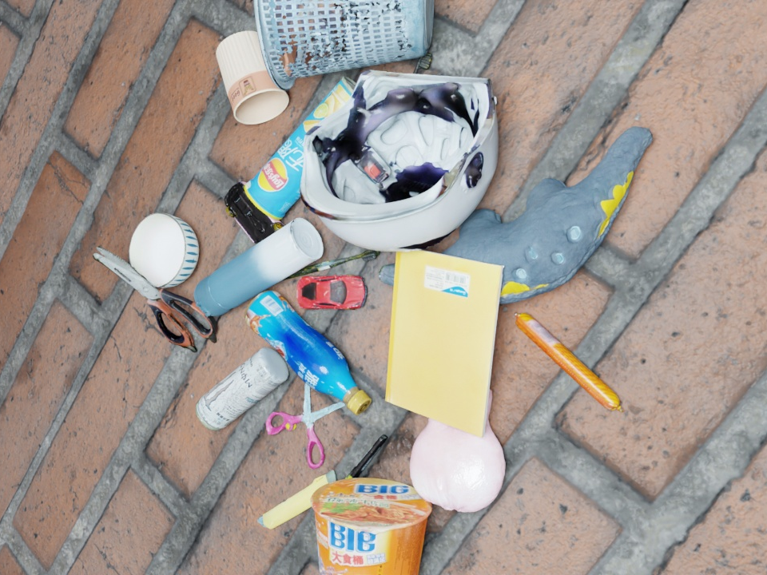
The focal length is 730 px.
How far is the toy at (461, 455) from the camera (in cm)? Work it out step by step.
Endpoints: (488, 390), (488, 505)
Physical size ≈ 14.2 cm
Size in the image = 505 - 390 = 115 px
Depth = focal length · physical size / size in the image = 730 · 14.2 / 115 = 90.1 cm
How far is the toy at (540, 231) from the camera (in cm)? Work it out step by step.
Endpoints: (445, 252), (652, 141)
Physical size ≈ 27.4 cm
Size in the image = √((652 - 445)² + (252 - 141)²) = 235 px
Depth = focal length · physical size / size in the image = 730 · 27.4 / 235 = 85.1 cm
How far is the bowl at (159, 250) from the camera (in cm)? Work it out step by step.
Endpoints: (163, 213), (163, 288)
Physical size ≈ 11.7 cm
Size in the image = 288 - 213 = 75 px
Depth = focal length · physical size / size in the image = 730 · 11.7 / 75 = 113.9 cm
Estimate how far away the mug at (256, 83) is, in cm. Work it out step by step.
Endpoints: (227, 36), (269, 120)
Physical size ≈ 13.6 cm
Size in the image = √((269 - 227)² + (120 - 36)²) = 94 px
Depth = focal length · physical size / size in the image = 730 · 13.6 / 94 = 105.6 cm
